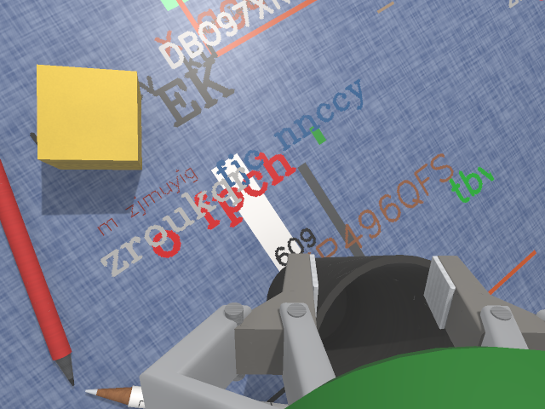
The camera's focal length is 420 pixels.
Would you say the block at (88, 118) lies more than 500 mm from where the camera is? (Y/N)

N

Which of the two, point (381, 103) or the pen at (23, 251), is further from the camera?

point (381, 103)

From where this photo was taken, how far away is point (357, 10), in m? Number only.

0.271

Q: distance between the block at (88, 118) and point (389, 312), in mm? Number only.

176

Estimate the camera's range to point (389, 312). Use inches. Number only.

8.6

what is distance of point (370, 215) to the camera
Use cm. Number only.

27.0

